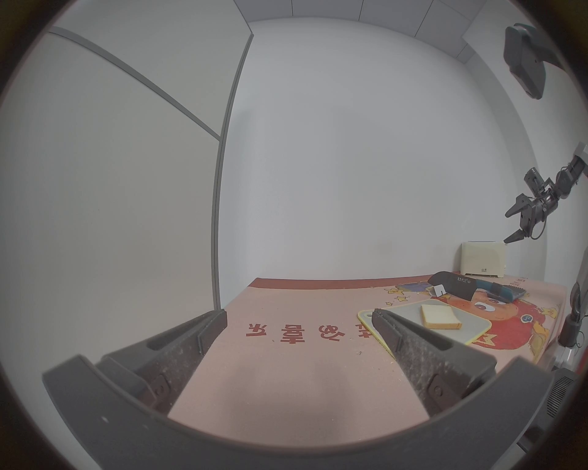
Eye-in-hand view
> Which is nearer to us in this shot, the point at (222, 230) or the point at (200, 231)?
the point at (200, 231)
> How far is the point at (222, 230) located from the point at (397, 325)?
68.7 cm
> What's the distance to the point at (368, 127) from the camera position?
63.1 cm
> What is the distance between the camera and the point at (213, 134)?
30.4 cm
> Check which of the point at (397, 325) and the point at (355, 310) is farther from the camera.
the point at (355, 310)
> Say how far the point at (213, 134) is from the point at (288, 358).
45.8 cm
